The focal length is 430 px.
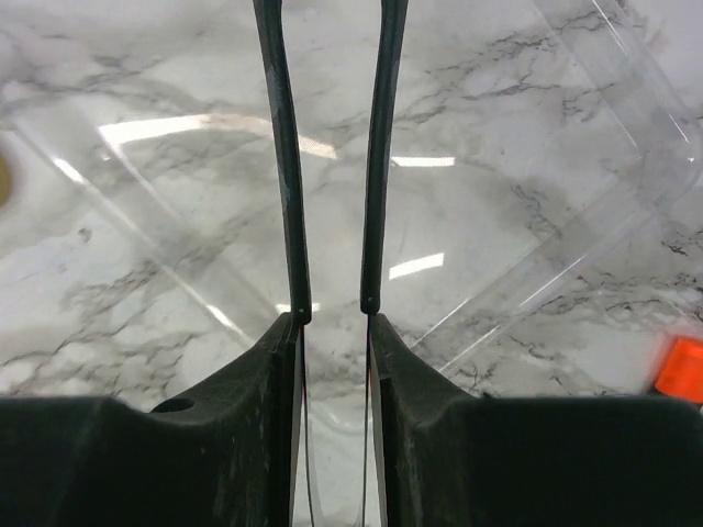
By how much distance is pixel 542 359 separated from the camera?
0.25 meters

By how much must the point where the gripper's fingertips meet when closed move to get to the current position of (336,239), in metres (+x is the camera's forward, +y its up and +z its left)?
(0.088, 0.034, 0.004)

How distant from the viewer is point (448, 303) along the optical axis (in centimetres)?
24.5

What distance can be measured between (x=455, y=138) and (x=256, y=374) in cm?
17.6

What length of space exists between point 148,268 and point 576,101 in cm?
24.6

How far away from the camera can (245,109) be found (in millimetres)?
220

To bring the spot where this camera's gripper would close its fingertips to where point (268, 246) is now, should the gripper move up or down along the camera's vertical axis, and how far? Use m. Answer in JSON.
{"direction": "up", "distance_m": 0.031}

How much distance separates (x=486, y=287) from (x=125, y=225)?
204 millimetres

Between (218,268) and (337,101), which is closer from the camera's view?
(337,101)

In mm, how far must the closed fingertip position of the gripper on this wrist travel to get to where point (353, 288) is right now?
95

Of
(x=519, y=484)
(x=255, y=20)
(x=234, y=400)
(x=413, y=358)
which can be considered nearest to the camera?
(x=519, y=484)

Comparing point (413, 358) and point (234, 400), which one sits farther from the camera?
point (413, 358)

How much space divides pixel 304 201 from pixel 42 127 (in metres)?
0.14

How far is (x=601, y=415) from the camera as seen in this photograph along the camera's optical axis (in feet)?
0.11

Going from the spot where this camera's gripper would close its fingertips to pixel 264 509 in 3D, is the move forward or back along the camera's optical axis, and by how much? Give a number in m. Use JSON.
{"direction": "back", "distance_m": 0.069}

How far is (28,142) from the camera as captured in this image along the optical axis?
22.6cm

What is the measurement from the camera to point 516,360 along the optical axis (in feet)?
0.83

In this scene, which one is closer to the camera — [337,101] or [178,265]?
[337,101]

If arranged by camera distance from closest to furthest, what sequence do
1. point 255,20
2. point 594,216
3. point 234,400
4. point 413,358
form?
1. point 234,400
2. point 413,358
3. point 255,20
4. point 594,216

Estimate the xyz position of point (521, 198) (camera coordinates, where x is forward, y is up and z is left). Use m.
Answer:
(0.230, 0.037, -0.089)

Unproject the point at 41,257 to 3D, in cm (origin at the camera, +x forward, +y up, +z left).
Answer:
(24.2, 0.5, 17.8)

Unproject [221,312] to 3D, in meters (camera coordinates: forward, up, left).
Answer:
(0.248, -0.026, 0.077)

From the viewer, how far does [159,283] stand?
0.803ft

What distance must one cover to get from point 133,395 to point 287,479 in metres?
0.20

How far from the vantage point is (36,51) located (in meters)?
0.21

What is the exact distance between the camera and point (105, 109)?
0.22 metres

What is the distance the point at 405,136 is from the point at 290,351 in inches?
5.94
